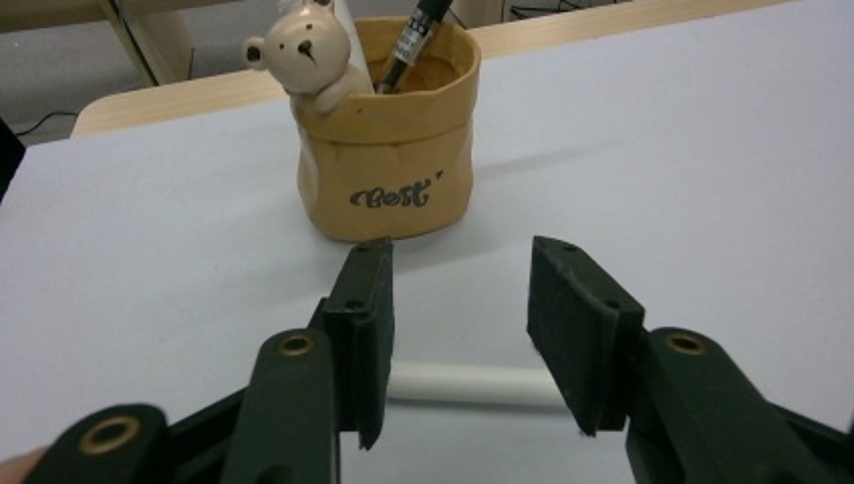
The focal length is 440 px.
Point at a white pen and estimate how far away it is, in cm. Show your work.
Location: (468, 386)
Opposite edges: (476, 403), (477, 365)
Size in pixels = sqrt((477 - 476)^2 + (403 - 365)^2) = 38 px
Real size ≈ 1.3 cm
Depth = focal length * real size / size in pixels = 440 * 1.3 / 38 = 15.1 cm
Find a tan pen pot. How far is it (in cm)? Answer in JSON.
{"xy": [385, 152], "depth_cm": 16.4}
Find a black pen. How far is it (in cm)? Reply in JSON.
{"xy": [417, 41], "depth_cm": 18.2}
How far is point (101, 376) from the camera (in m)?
0.17
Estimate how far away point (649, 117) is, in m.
0.27
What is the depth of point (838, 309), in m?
0.18
